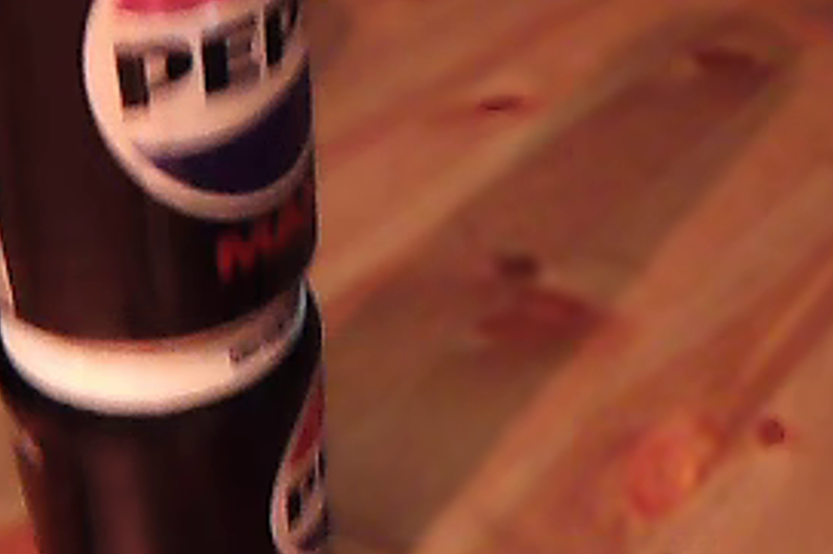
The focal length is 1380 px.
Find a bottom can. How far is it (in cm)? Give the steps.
Location: (166, 466)
Endpoints: (36, 523), (322, 493)
Size in the image = √((322 - 36)² + (523 - 493)²) = 288 px
Real size ≈ 5.9 cm
Depth = focal length · real size / size in the image = 1380 · 5.9 / 288 = 28.3 cm
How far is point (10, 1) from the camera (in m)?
0.207
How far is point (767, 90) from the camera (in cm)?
58.9
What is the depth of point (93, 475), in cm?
27.1
